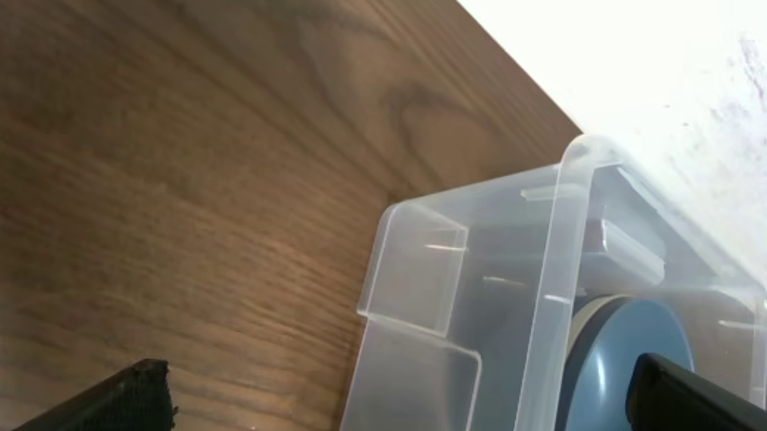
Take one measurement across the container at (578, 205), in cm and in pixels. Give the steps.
Actual size ~ 24.4 cm
Opposite edges: (355, 370), (727, 254)
Apparent size = sqrt((727 - 355)**2 + (370 - 254)**2) = 390 px
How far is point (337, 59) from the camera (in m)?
0.278
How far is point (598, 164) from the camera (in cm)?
19.7
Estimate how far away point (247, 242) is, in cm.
23.7
